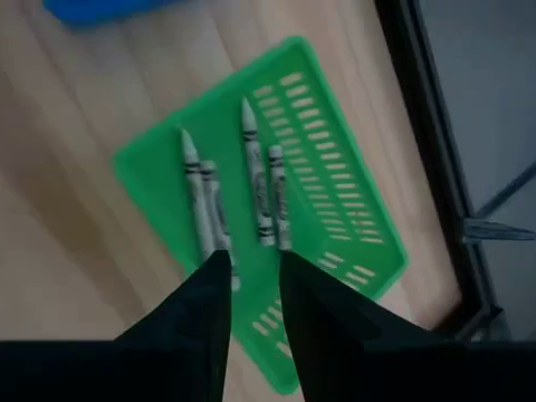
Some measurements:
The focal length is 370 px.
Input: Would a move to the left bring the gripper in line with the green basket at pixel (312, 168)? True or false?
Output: false
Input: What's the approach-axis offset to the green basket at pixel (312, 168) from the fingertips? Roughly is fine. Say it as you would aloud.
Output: twelve centimetres
